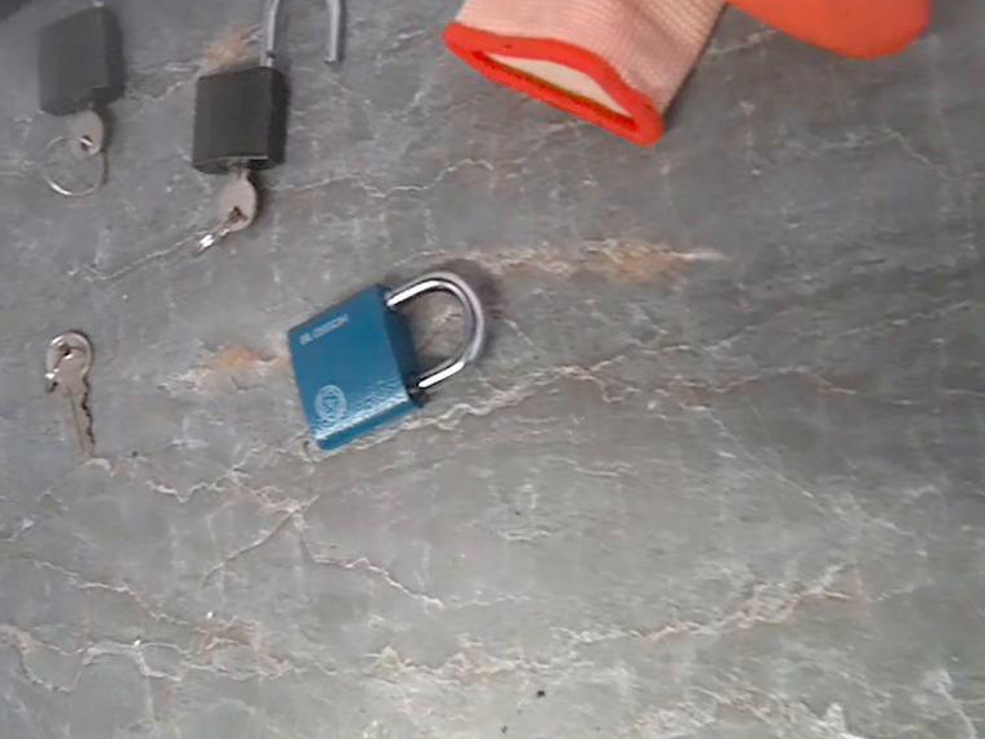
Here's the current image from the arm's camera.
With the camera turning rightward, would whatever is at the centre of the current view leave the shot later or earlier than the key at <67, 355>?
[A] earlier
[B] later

B

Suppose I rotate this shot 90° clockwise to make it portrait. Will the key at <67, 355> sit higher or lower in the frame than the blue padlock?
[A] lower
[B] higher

B

